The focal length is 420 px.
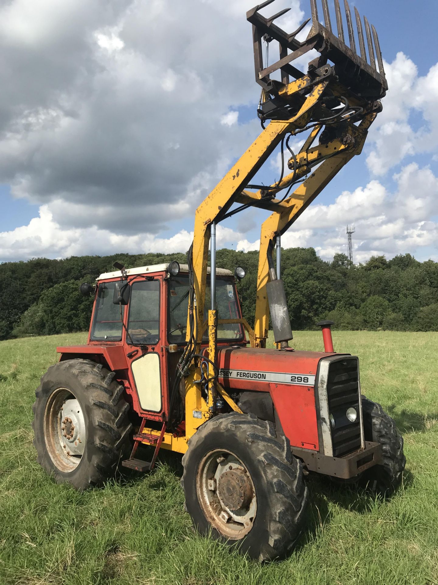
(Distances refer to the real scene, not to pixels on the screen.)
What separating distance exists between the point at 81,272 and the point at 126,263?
19.8 feet

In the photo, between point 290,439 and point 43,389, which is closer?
point 290,439

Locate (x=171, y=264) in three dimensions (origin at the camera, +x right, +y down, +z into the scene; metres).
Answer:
(-0.49, -0.28, 4.32)

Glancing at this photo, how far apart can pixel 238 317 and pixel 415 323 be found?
40.4 m

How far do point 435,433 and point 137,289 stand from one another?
4607 millimetres

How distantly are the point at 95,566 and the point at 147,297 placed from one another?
2565 millimetres

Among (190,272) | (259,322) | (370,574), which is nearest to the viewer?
(370,574)

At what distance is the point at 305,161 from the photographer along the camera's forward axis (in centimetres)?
420

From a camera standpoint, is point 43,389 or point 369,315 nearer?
point 43,389

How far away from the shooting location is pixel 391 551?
321 centimetres

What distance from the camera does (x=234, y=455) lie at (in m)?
3.38

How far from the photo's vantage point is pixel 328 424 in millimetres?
3422

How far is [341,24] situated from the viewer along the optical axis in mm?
3625

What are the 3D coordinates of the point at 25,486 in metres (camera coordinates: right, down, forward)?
(-2.08, 2.08, 4.57)

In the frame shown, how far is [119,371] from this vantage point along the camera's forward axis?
16.3ft

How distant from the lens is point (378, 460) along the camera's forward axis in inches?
144

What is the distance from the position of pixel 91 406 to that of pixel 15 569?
155 centimetres

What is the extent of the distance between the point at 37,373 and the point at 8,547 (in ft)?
28.7

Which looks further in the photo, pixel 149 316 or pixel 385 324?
pixel 385 324

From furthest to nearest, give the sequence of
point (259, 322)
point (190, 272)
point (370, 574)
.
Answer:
point (259, 322)
point (190, 272)
point (370, 574)

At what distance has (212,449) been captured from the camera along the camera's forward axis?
3.51m

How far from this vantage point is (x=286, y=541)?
9.82 feet

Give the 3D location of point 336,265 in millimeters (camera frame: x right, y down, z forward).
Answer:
(17732, -4004, 63906)
